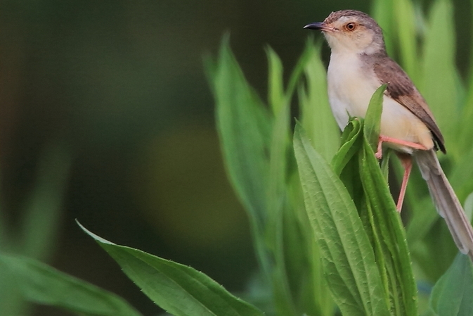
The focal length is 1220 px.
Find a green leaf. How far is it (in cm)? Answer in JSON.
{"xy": [241, 133], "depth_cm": 42.1}
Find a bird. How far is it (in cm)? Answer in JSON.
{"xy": [396, 115], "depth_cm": 44.3}
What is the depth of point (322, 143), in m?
0.411
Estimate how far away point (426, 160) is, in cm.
43.3
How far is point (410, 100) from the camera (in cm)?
44.4
